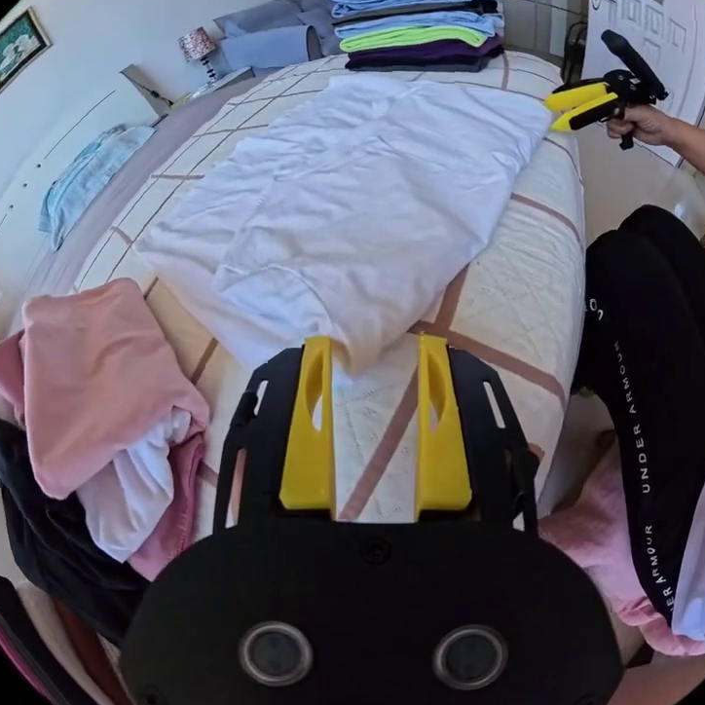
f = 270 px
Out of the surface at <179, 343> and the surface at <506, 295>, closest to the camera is the surface at <506, 295>.
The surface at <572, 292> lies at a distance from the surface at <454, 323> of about 113mm.
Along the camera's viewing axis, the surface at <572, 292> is 174mm out.
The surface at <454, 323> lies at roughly 178mm from the camera.
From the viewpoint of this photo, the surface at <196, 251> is 290mm away.
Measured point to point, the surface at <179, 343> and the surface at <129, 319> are 58mm apart.
